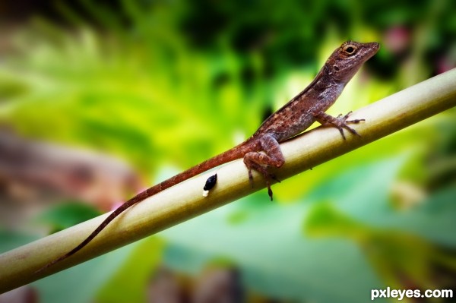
For my lab report, what is the width of the lizard at (273, 129) in centimeters?
The lizard at (273, 129): about 1.6 cm.
what is distance of the lizard at (273, 129) to the camera
Use centimeters.
The camera is 23.2 cm from the lizard at (273, 129).
